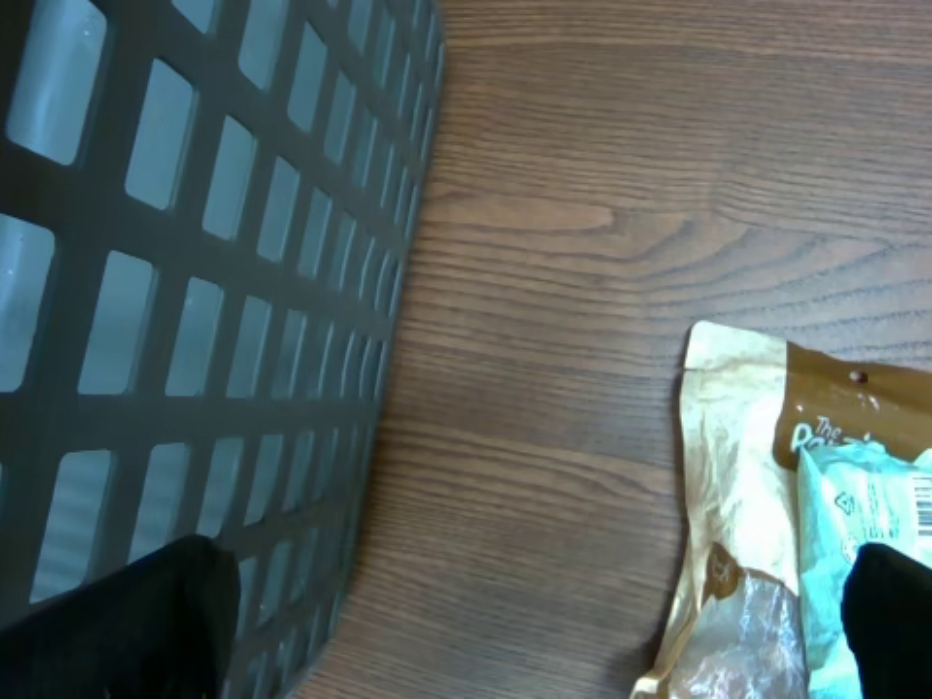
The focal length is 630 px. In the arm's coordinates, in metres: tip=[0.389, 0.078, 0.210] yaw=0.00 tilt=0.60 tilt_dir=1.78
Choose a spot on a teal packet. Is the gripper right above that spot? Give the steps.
Teal packet: at (878, 498)
Spot straight below the gripper: (588, 476)
Offset right in the picture ~ 0.116 m
Offset up in the picture ~ -0.004 m
Picture right, in the arm's axes = (cos(yaw), sin(yaw)) = (cos(0.00), sin(0.00)) = (1.000, 0.000)
Picture up, in the arm's axes = (-sin(yaw), cos(yaw)) = (0.000, 1.000)
Move = offset right * picture right + offset up * picture up = 0.116 * (1.000, 0.000) + (-0.004) * (0.000, 1.000) = (0.116, -0.004) m
New position = tip + move = (0.389, 0.078) + (0.116, -0.004) = (0.505, 0.074) m
Length of the move = sqrt(0.116**2 + (-0.004)**2) = 0.116 m
Lined up (within 0.02 m)? 0.116 >= 0.02, so no
